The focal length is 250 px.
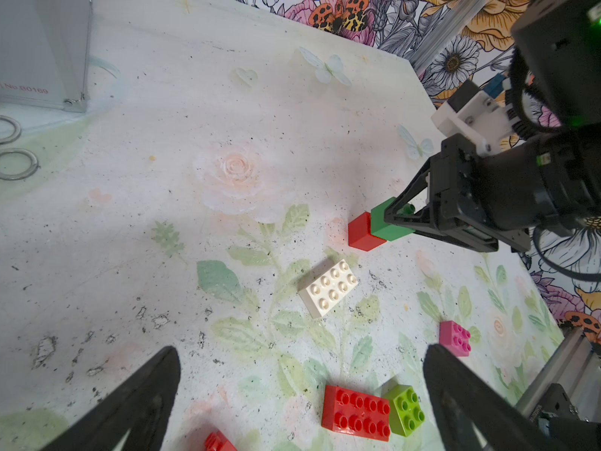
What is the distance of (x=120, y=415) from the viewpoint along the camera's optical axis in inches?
2.61

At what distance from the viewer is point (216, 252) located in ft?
0.839

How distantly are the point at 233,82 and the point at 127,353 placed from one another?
32.4 cm

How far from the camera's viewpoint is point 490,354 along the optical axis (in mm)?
376

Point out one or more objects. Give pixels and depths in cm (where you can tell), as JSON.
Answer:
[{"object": "small red brick", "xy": [364, 232], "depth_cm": 31.2}, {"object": "dark green brick", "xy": [388, 229]}, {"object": "white brick", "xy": [327, 287], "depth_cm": 27.4}]

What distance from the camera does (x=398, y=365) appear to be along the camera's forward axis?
0.300 meters

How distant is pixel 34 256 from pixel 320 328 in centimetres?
24.8

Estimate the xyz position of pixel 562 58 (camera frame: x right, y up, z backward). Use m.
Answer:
(0.119, 0.071, -0.110)

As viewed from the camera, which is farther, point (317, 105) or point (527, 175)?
point (317, 105)

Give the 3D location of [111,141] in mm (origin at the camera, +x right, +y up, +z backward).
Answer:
(-186, 78, -252)

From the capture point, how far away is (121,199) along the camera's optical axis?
9.28 inches

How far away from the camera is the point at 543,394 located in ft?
1.257

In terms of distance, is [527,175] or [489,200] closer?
[527,175]

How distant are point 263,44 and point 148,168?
30.1cm

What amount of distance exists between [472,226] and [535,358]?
1.334 feet

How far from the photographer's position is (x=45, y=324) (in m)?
0.184

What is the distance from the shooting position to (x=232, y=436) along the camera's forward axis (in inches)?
8.14
